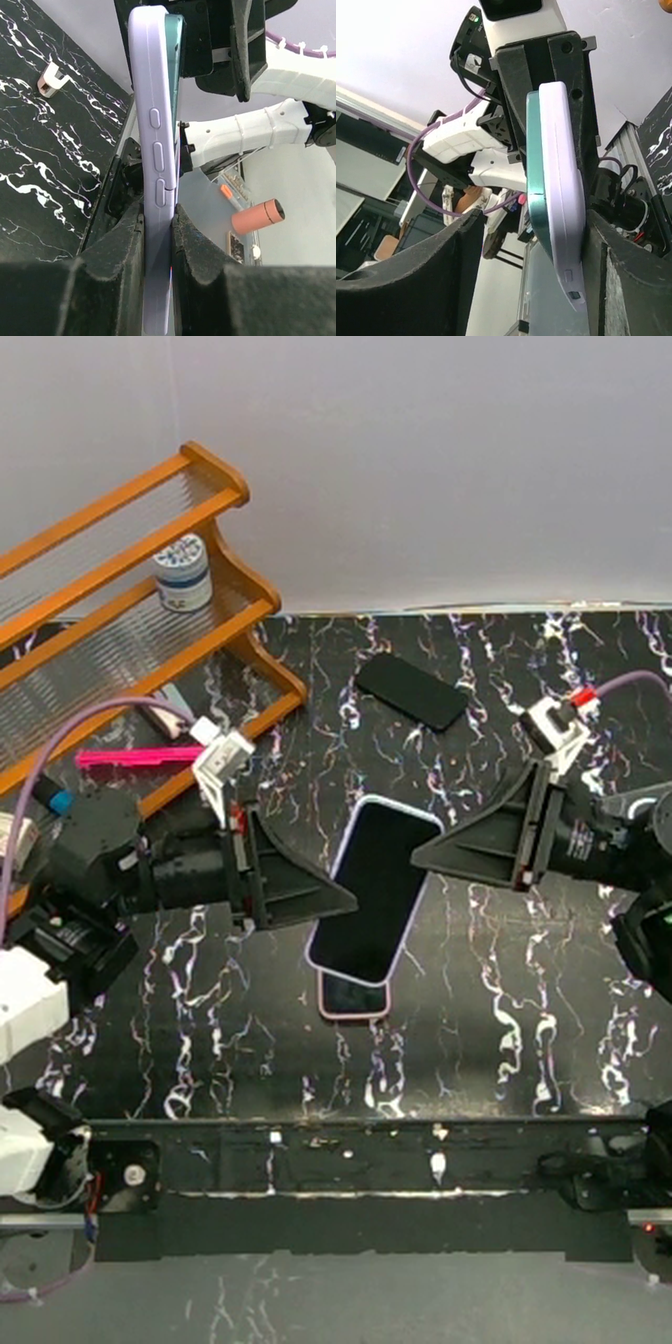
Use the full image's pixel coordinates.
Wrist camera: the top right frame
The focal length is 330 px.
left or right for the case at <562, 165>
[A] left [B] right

B

